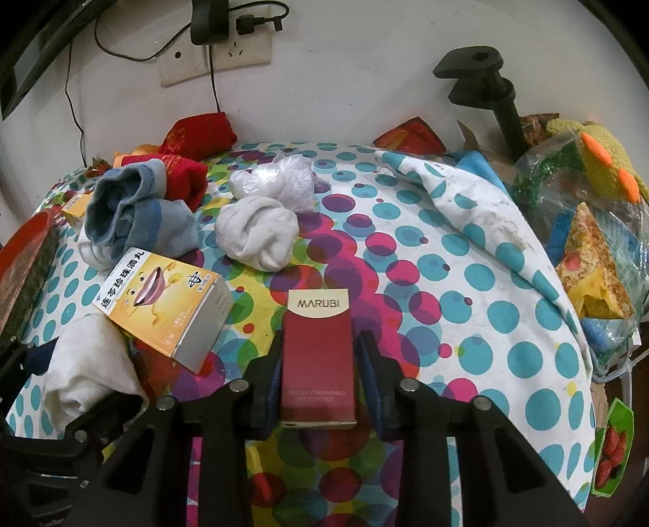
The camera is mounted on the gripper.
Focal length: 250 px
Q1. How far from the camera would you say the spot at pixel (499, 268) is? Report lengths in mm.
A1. 161 millimeters.

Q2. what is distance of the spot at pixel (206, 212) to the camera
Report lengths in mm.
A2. 208 millimeters.

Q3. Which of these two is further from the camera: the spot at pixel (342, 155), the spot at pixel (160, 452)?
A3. The spot at pixel (342, 155).

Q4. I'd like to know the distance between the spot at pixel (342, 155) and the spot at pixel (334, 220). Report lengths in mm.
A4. 128 millimeters.

